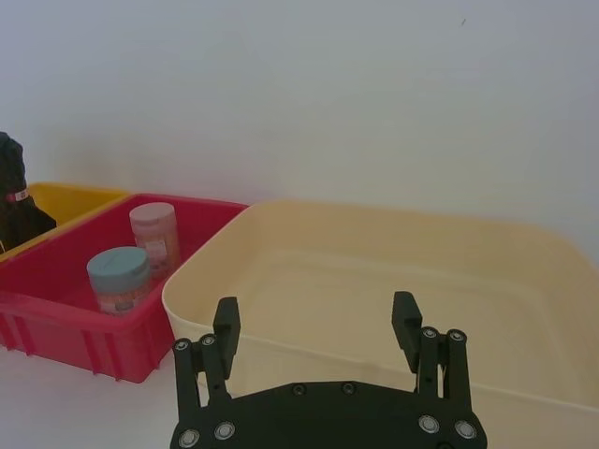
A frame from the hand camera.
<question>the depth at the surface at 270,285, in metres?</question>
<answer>0.430 metres</answer>
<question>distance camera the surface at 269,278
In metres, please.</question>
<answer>0.442 metres</answer>
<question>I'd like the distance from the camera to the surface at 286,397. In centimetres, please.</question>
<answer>11.0 centimetres</answer>
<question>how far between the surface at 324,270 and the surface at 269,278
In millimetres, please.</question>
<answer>69 millimetres</answer>
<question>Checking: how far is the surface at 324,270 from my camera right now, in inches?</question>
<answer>18.0 inches</answer>
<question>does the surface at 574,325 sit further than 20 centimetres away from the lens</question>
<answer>Yes</answer>
